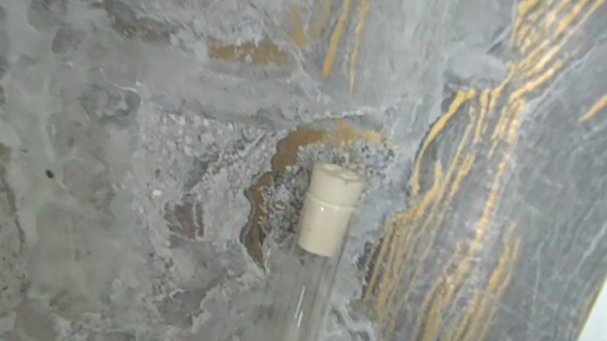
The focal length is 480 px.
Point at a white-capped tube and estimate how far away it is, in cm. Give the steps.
Pixel: (334, 187)
Opposite edges: (313, 253), (342, 166)
Apparent size = sqrt((342 - 313)^2 + (253 - 166)^2) = 92 px
True size: about 2.4 cm
Depth = focal length * true size / apparent size = 480 * 2.4 / 92 = 12.5 cm
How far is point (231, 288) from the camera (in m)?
0.153
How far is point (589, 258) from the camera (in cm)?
14.0
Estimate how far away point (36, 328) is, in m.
0.163
